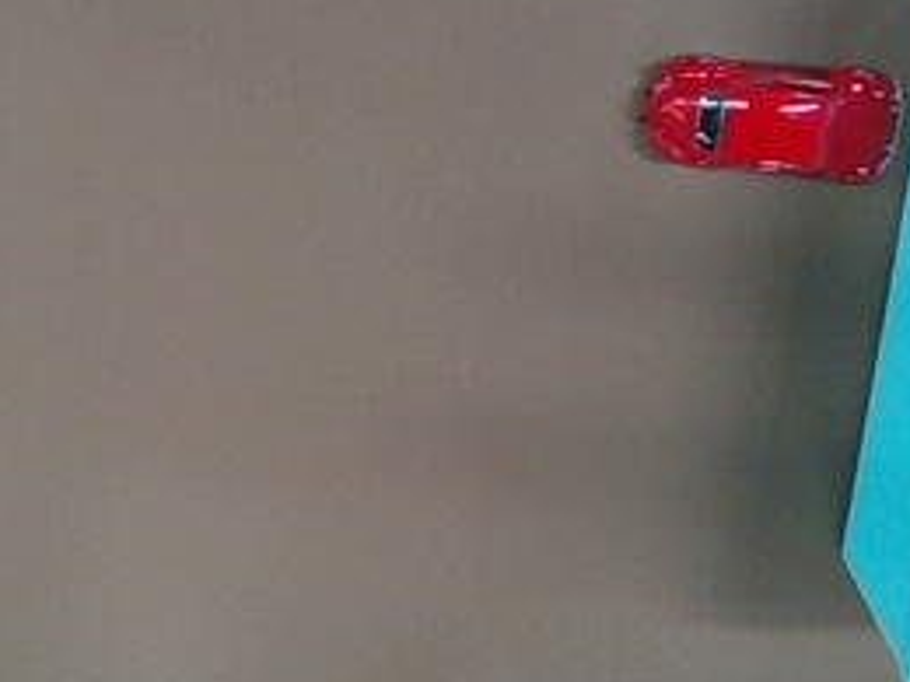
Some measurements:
Q: Which image half, right or left, should the arm drop a lid in so it shares a side with the toy?
A: Right.
Q: Which way should the toy slide to reach the farther side edge of the photo, right or left?
A: Left.
